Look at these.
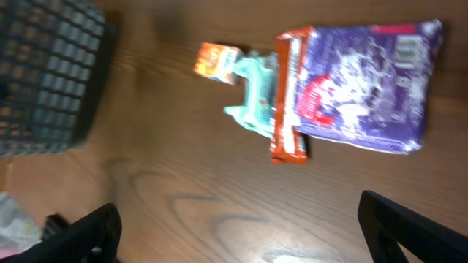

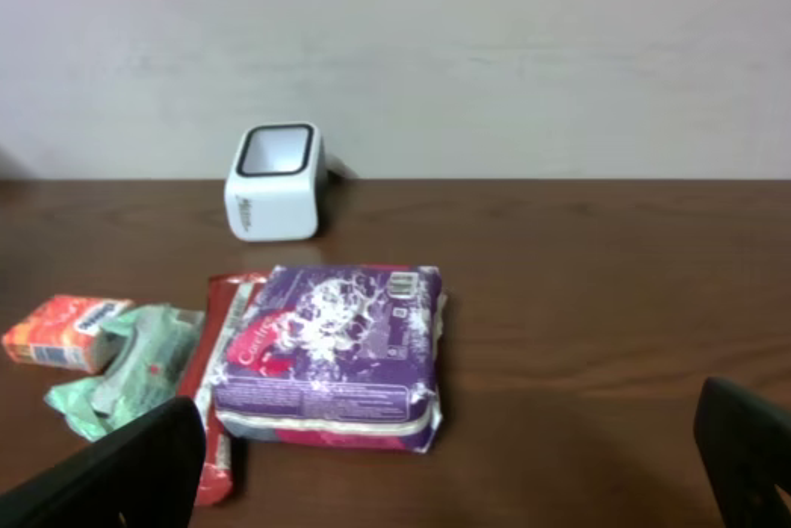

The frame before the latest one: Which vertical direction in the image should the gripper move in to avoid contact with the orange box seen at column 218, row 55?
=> down
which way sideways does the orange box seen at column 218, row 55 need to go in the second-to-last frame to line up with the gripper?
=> right
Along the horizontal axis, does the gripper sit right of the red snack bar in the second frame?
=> Yes.
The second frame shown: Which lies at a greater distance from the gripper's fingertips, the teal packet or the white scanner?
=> white scanner
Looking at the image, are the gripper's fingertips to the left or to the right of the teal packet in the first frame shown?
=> left
